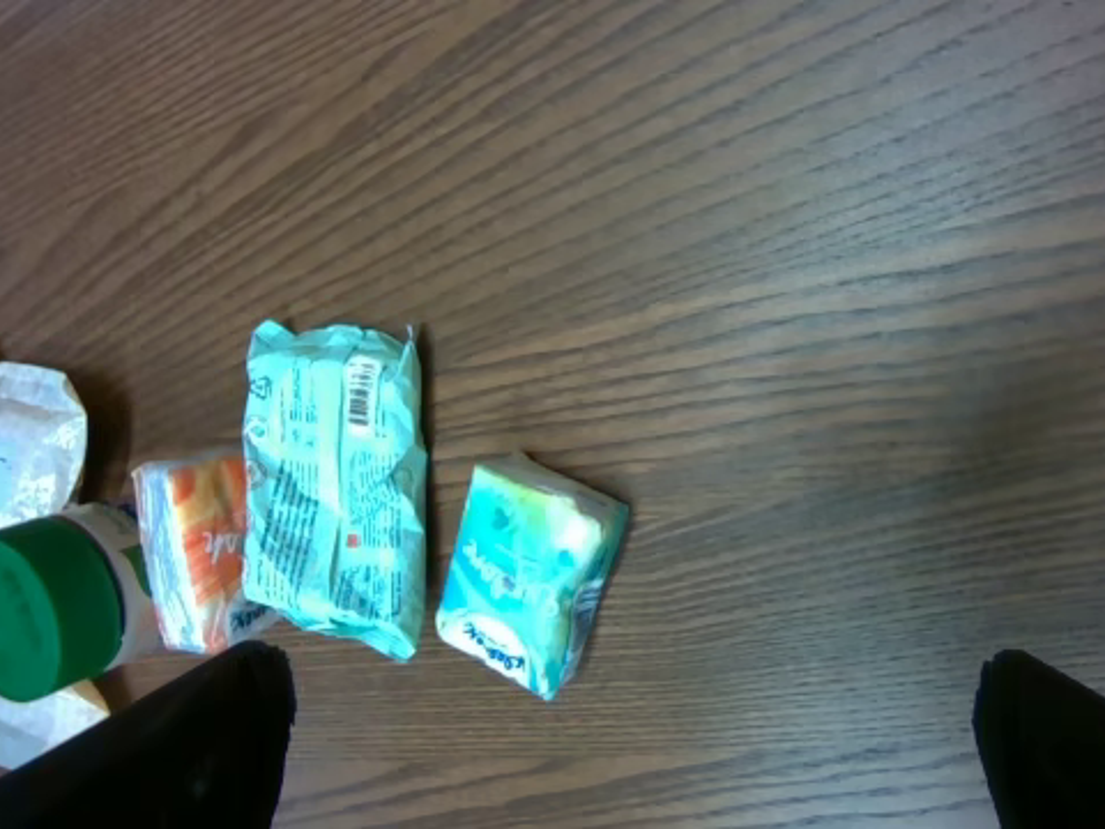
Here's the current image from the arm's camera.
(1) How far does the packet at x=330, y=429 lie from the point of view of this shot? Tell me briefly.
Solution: Approximately 28.8 cm.
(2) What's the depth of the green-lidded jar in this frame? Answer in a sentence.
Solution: It's 26.5 cm away.
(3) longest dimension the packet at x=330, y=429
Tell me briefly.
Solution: Estimated 12.1 cm.
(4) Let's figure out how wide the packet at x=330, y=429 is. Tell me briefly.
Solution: Close to 6.8 cm.
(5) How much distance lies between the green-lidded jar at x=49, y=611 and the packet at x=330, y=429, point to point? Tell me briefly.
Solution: approx 11.4 cm
